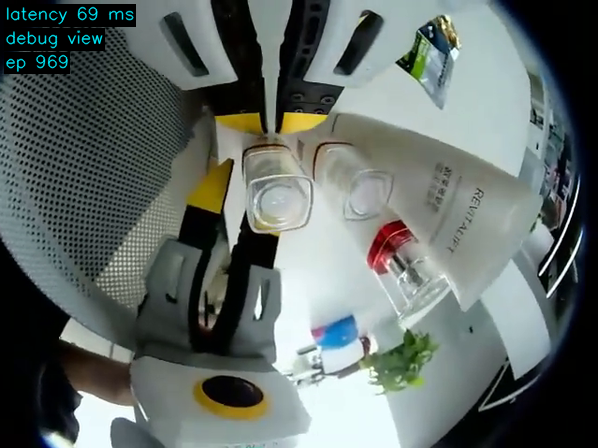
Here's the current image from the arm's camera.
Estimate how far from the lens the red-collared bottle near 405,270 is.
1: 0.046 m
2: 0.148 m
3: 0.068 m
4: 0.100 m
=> 4
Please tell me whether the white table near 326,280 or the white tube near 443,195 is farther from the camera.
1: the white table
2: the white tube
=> 1
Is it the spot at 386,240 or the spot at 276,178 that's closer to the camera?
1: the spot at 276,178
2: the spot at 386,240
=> 1
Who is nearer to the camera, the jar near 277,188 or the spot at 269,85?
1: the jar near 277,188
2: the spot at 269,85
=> 1
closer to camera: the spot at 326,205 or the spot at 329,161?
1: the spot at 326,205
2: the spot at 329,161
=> 2
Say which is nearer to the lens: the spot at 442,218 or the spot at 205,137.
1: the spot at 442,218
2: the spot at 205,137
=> 1
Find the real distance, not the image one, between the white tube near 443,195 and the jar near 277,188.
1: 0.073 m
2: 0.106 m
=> 1
